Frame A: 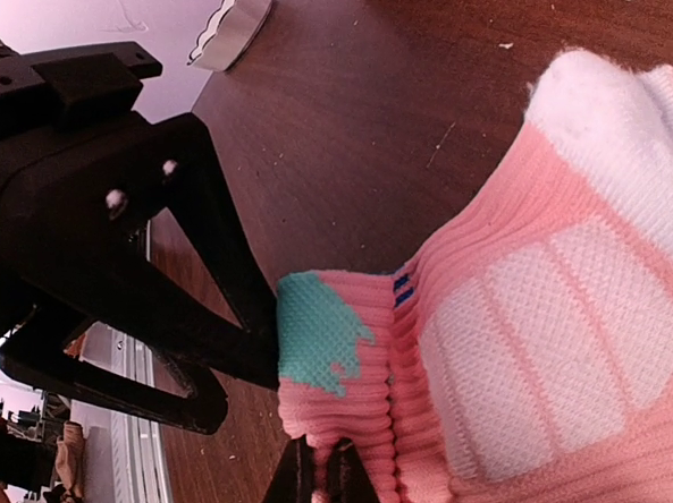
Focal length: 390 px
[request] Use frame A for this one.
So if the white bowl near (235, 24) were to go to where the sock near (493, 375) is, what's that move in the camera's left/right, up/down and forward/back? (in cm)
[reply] right: 12.1 centimetres / down: 27.1 centimetres / back: 30.2 centimetres
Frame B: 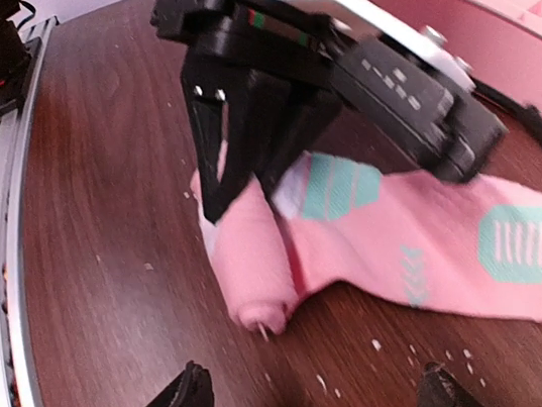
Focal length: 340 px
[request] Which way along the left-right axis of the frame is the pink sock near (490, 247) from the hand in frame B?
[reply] right
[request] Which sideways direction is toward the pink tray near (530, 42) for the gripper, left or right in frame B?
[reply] right
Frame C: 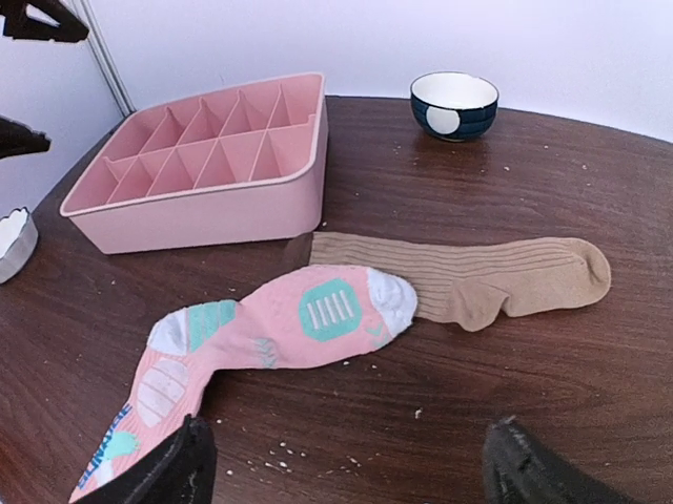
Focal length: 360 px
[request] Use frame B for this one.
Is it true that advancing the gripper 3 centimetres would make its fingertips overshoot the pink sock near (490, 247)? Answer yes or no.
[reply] no
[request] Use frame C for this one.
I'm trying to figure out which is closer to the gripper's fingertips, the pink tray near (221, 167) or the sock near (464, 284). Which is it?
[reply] the sock
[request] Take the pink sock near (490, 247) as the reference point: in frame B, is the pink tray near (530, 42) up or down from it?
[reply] up
